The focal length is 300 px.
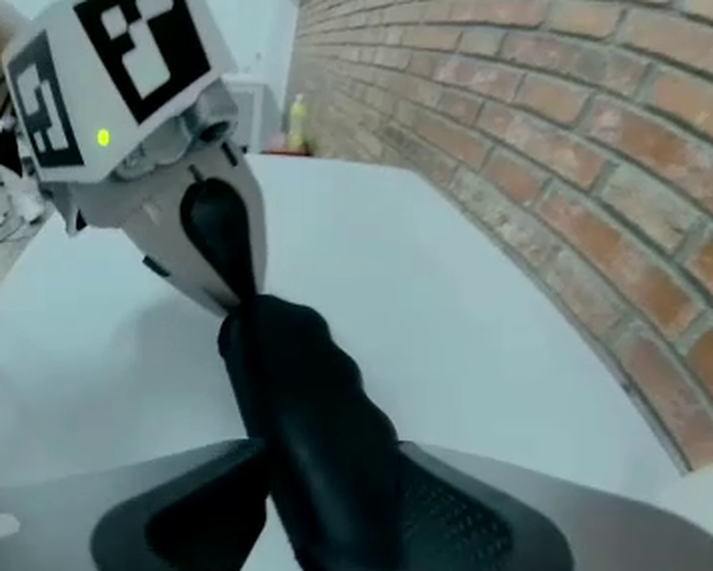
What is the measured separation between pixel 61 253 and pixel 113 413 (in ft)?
0.726

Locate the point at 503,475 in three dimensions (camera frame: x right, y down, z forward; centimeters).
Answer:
(3.9, 4.9, 6.7)

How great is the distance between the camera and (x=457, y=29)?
47.1 centimetres

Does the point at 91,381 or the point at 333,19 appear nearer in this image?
the point at 91,381

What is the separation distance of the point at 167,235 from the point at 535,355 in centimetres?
32.8

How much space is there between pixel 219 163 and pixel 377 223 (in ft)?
0.896

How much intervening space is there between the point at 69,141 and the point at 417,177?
0.614 metres

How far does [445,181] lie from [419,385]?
44.3 centimetres

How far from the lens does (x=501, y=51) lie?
1.288ft

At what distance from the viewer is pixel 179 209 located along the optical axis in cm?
14.8

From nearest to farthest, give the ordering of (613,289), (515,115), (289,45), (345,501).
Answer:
1. (345,501)
2. (613,289)
3. (515,115)
4. (289,45)

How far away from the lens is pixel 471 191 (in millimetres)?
492

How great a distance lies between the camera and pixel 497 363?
0.260 m

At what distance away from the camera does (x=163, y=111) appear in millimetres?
103

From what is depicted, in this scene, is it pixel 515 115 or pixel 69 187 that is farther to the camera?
pixel 515 115

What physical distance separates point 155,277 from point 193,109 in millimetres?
184

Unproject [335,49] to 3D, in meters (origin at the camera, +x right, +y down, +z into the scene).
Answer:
(-0.073, -0.986, 1.084)

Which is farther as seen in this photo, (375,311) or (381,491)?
(375,311)

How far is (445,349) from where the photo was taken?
26.1 cm

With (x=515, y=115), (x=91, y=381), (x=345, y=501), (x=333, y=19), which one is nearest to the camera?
(x=345, y=501)

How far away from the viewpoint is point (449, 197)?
1.780 ft

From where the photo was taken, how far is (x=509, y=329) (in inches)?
11.89

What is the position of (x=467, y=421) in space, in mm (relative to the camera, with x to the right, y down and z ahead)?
(84, 100, 207)
